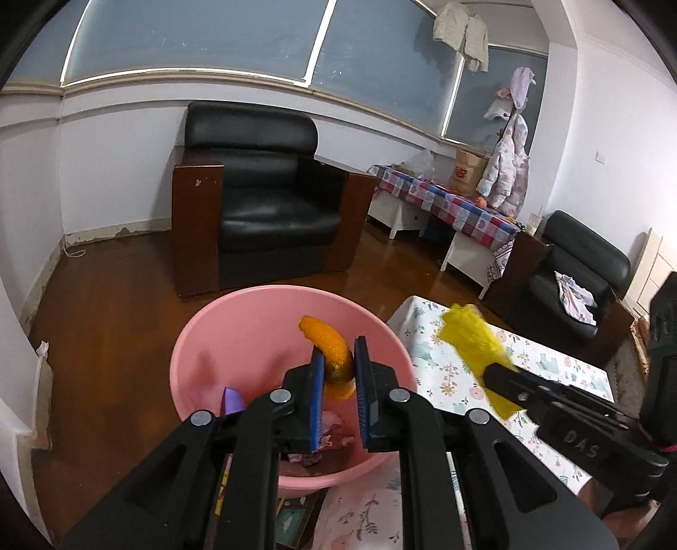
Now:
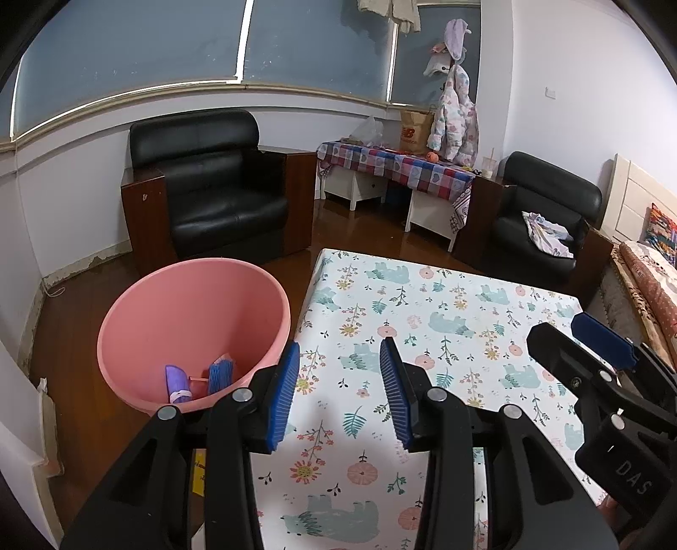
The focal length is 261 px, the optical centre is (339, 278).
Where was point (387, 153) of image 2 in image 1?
[438, 189]
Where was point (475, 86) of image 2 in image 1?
[531, 138]
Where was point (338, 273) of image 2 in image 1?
[431, 327]
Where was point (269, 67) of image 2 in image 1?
[338, 77]
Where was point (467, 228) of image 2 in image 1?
[503, 279]
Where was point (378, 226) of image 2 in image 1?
[415, 260]
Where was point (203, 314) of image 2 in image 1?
[283, 344]
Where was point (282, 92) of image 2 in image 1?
[347, 106]
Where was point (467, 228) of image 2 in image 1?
[503, 280]
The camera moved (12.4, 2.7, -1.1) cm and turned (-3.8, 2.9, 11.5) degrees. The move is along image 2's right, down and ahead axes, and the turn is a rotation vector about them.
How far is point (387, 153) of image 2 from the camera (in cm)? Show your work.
In image 1: (438, 189)
Lens distortion: too large to triangulate
Depth by eye ~ 161.4 cm
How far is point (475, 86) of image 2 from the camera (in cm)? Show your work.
In image 1: (531, 138)
Lens distortion: too large to triangulate
Depth by eye ~ 141.3 cm
